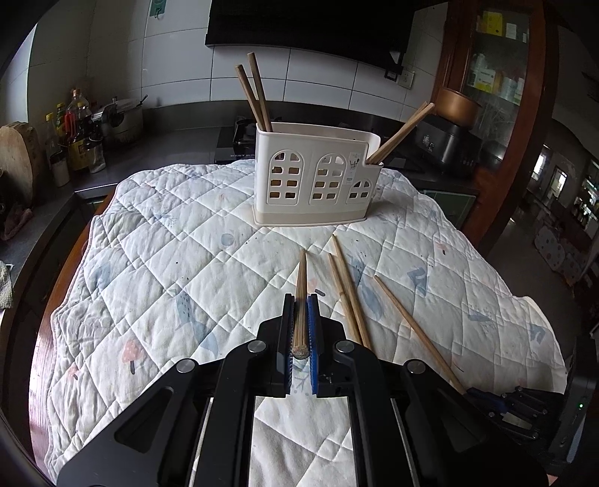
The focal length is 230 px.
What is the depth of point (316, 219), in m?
0.363
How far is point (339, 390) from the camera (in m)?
0.066
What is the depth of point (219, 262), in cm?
27.8
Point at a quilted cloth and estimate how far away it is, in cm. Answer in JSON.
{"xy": [178, 274], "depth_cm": 25.3}
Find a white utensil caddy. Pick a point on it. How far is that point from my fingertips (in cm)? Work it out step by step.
Where the fingertips would meet: pixel (301, 302), depth: about 13.1 cm
White utensil caddy: pixel (313, 175), depth: about 30.7 cm
Ahead = object depth - fingertip depth = 30.7 - 13.1 = 17.6 cm
Right of the fingertips: about 1.6 cm
Down from the fingertips: about -12.7 cm
Distance = sqrt(ahead^2 + right^2 + down^2) = sqrt(17.6^2 + 1.6^2 + (-12.7)^2) = 21.8 cm
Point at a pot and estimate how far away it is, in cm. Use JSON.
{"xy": [452, 105], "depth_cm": 69.9}
